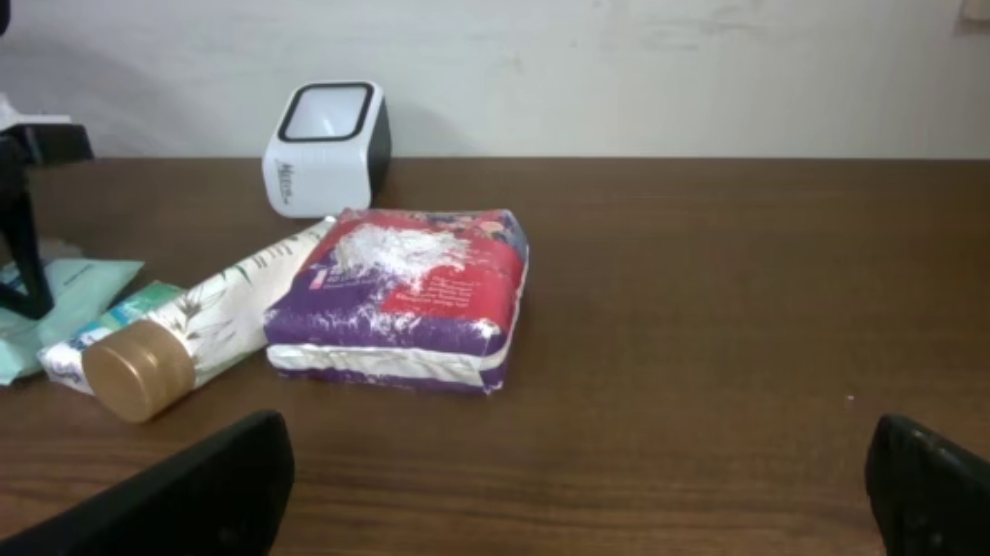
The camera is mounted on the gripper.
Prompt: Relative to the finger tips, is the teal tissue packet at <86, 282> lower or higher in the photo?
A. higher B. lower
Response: A

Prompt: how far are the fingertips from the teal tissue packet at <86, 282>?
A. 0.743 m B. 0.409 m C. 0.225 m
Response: B

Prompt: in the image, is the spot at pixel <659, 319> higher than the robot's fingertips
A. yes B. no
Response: A

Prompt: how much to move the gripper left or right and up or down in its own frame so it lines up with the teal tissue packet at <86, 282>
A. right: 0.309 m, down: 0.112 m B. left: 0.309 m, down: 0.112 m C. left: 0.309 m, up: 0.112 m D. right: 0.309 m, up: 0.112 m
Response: B

